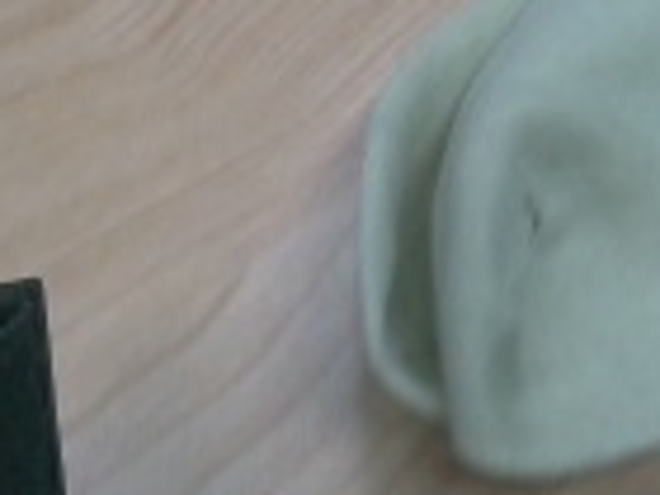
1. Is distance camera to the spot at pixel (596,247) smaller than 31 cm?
yes
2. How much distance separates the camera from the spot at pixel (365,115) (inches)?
6.9
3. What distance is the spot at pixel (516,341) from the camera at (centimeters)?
13.5
